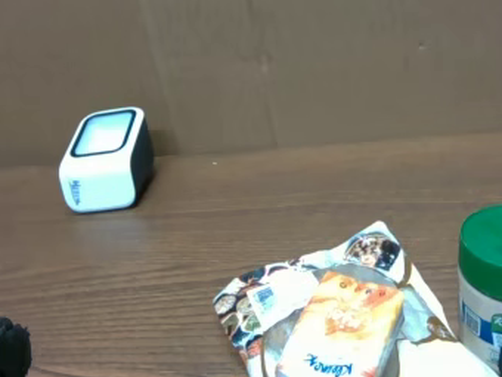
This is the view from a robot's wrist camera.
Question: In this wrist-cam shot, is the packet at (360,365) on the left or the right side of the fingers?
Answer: Right

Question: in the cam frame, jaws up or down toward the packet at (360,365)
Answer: Down

